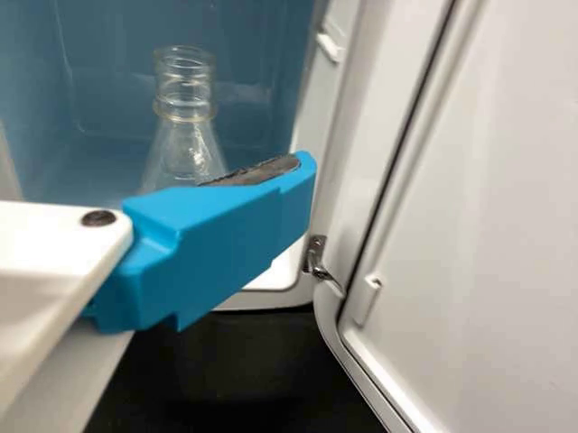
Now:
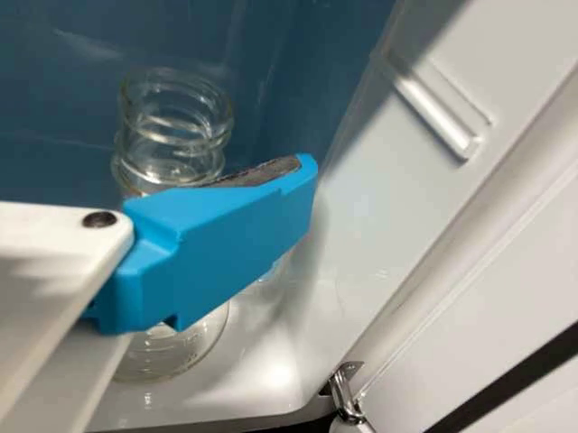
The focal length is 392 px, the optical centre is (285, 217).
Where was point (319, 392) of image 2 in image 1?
[302, 269]
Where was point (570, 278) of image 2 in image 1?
[391, 113]
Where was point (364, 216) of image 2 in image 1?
[312, 129]
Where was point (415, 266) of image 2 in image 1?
[328, 140]
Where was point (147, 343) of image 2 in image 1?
hidden
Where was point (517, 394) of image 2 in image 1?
[387, 202]
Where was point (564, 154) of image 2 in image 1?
[378, 45]
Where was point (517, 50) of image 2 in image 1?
out of view
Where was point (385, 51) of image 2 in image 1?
[314, 23]
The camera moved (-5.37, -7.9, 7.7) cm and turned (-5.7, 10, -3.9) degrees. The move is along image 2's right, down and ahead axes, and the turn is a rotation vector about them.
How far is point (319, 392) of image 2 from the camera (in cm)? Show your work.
Same point in image 1: (302, 269)
Lens distortion: small
Corrected for the turn = (302, 269) rotated by (5.7, -10, 3.9) degrees = (231, 229)
Disparity in y = 229 - 392 = -163 px
Pixels from centre = 229 - 217 = 12 px
Depth = (focal length * move down - pixels from centre * move ahead) / disparity = (392 * (-7.9) - 12 * 7.7) / (-163) = (-3096.8 - 92.4) / (-163) = -3189.2 / (-163) = 19.6 cm
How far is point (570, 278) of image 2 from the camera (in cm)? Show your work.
Same point in image 1: (391, 113)
Lens distortion: small
Corrected for the turn = (391, 113) rotated by (5.7, -10, 3.9) degrees = (330, 79)
Disparity in x = 330 - 570 = -240 px
Pixels from centre = 330 - 285 = 45 px
Depth = (focal length * move right - pixels from centre * move ahead) / disparity = (392 * (-5.37) - 45 * 7.7) / (-240) = (-2105.04 - 346.5) / (-240) = -2451.54 / (-240) = 10.2 cm
